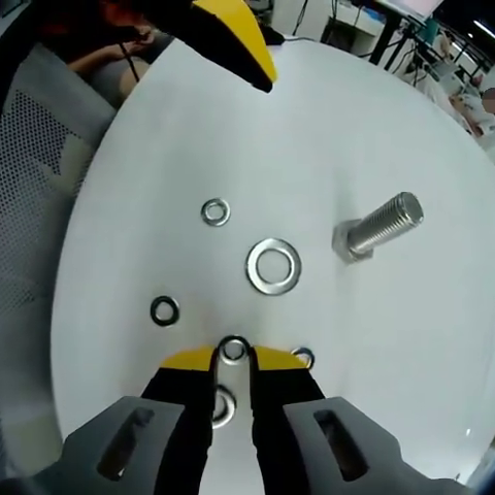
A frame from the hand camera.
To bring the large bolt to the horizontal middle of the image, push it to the left.
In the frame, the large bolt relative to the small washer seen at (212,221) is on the right.
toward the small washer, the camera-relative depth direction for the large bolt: farther
